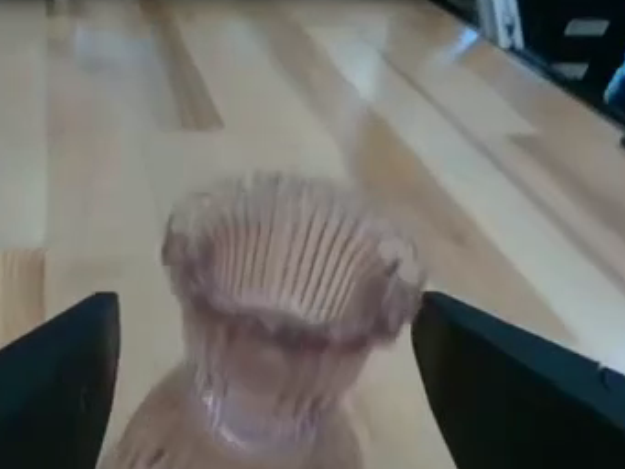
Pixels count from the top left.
Q1. i need the depth for point [250, 281]
A1. 0.120 metres

Q2. Report the depth value at point [471, 240].
A2. 0.265 metres

Q3. Need to know if point [523, 460] is further from the camera than point [4, 416]. Write 1 for yes and 0 for no.
A3. 1

Q4. how far away is point [63, 336] from the camera in this shot
A4. 0.080 metres

Q5. Distance to point [534, 77] exceeds distance to point [76, 251] by how much?
A5. 0.217 metres

Q6. How far apart, point to point, are point [76, 251] and point [534, 77]?
A6. 0.342 metres

Q7. What's the as-the-crow-flies distance from point [4, 416] to point [250, 281]?
A7. 0.066 metres

Q8. how far is it point [523, 460] to point [63, 336]
A8. 0.063 metres

